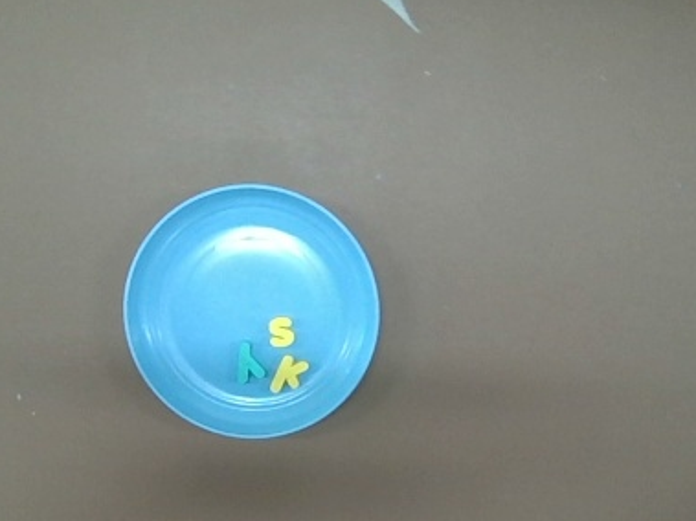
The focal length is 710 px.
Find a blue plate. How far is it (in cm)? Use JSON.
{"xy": [226, 268], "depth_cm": 56.2}
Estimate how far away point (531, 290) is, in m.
0.569
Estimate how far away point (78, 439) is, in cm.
59.4
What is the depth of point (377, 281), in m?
0.569
